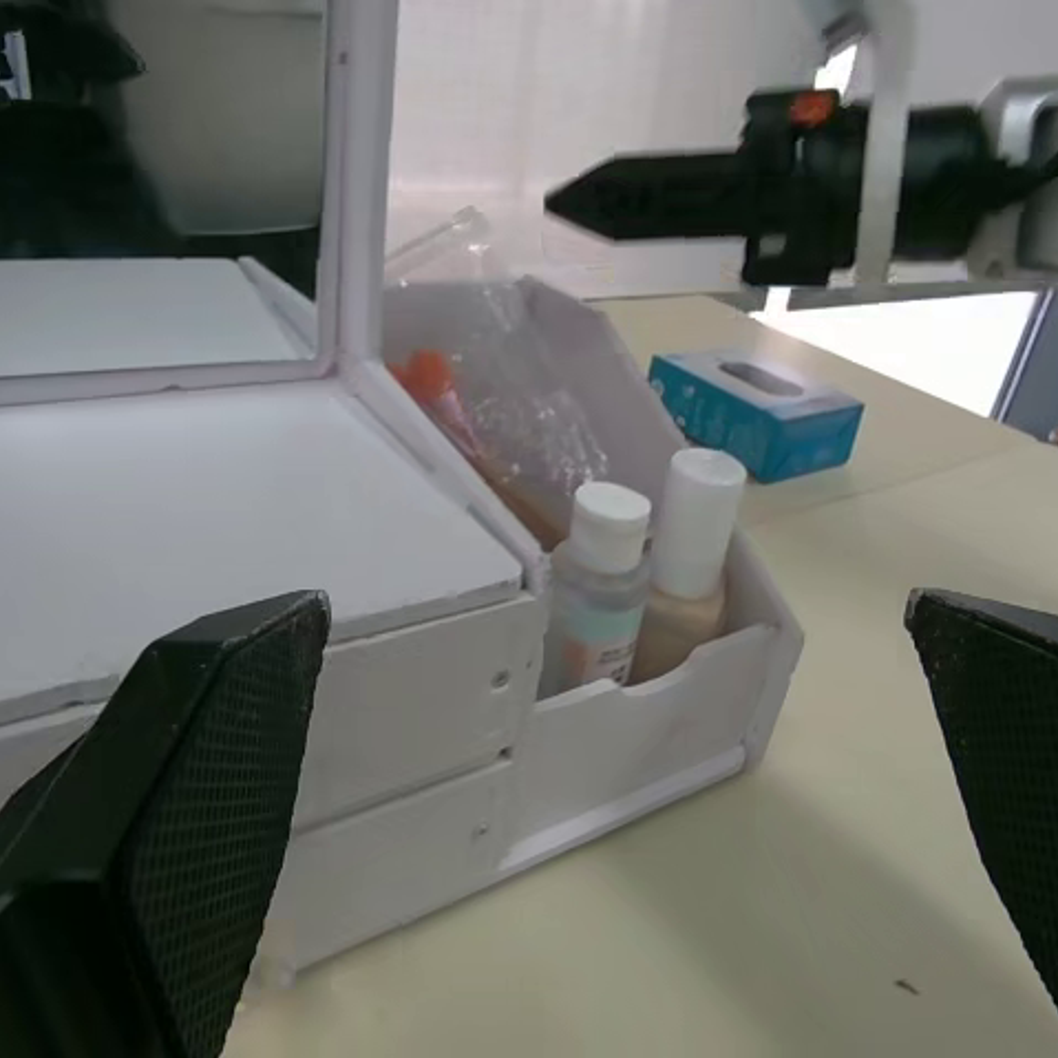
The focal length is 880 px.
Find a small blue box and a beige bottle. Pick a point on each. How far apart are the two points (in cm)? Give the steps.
Small blue box: pixel (787, 425), depth ≈ 53.2 cm
Beige bottle: pixel (683, 617), depth ≈ 28.6 cm
Offset across the image ≈ 13.8 cm
Depth offset = 53.2 - 28.6 = 24.6 cm
Distance = sqrt(offset across the image^2 + depth offset^2) = sqrt(13.8^2 + 24.6^2) = 28.2 cm
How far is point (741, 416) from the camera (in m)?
0.55
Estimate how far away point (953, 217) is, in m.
0.29
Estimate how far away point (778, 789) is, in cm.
31.9
